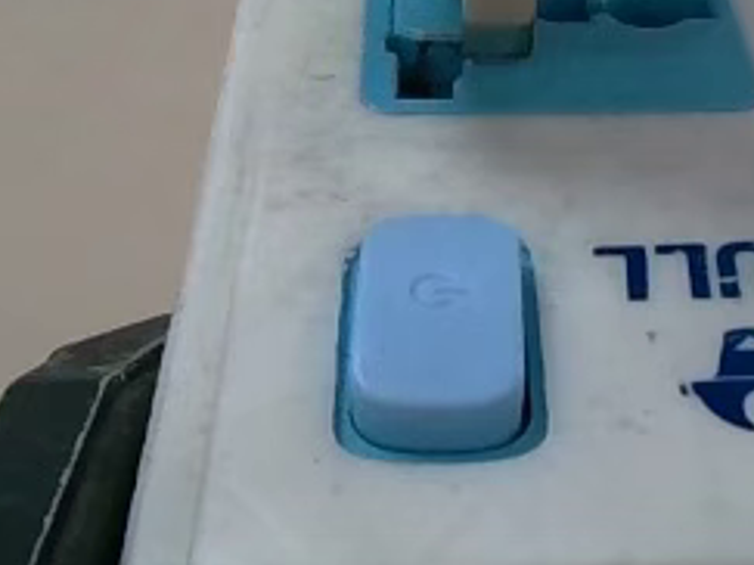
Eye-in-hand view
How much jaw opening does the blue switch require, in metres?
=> It's about 0.010 m across.
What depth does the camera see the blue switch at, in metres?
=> It's 0.075 m away.
